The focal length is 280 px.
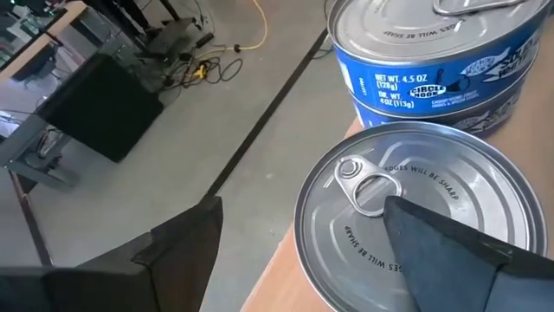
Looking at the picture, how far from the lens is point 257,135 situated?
1675mm

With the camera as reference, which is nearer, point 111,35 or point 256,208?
point 256,208

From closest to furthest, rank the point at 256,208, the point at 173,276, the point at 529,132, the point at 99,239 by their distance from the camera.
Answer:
1. the point at 173,276
2. the point at 529,132
3. the point at 256,208
4. the point at 99,239

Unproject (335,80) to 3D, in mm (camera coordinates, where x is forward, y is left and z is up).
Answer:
(1636, -326, 459)

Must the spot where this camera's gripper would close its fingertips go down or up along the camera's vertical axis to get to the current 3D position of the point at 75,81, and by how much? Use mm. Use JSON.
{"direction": "up", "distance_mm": 538}

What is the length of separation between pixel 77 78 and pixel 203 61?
0.96m

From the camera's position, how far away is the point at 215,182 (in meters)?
1.63

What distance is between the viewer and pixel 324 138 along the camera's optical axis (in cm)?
145.1

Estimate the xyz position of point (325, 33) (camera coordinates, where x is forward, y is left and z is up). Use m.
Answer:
(1.912, -0.312, 0.858)

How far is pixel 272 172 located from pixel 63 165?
226.8cm

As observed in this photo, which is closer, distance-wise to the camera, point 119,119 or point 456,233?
point 456,233

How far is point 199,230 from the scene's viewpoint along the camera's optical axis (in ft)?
0.27

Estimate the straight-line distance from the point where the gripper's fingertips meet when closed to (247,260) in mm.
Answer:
1262

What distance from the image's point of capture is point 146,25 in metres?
2.84

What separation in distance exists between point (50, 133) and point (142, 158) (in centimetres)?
87.4

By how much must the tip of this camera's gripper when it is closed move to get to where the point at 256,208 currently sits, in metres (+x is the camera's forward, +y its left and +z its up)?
(1.296, 0.125, -0.229)

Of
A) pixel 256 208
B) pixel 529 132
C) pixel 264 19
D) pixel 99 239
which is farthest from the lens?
pixel 264 19

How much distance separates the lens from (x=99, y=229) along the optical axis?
186.6 cm

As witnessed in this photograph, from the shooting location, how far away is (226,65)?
7.369 ft

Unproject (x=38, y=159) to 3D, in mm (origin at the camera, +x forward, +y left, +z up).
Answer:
(2241, 1950, -2)

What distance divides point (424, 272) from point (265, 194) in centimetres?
136.0

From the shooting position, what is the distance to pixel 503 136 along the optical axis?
26.9cm

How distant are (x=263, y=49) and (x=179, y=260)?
2235 millimetres

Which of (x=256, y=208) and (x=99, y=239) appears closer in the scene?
(x=256, y=208)

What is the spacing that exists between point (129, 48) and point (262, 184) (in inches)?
76.31

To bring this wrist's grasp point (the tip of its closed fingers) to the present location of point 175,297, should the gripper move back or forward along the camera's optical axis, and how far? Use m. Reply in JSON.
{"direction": "back", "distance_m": 0.041}

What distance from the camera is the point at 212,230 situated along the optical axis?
3.65 inches
